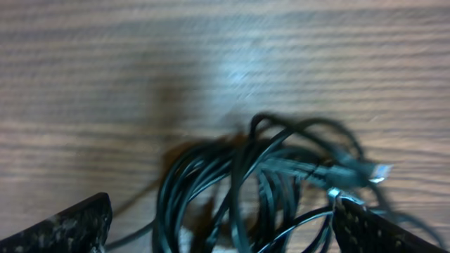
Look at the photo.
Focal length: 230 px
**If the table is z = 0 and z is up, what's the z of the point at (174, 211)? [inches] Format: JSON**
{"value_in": 0.8}

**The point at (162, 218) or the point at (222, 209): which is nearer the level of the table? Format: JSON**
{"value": "point at (222, 209)"}

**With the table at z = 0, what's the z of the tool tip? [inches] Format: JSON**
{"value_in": 2.3}

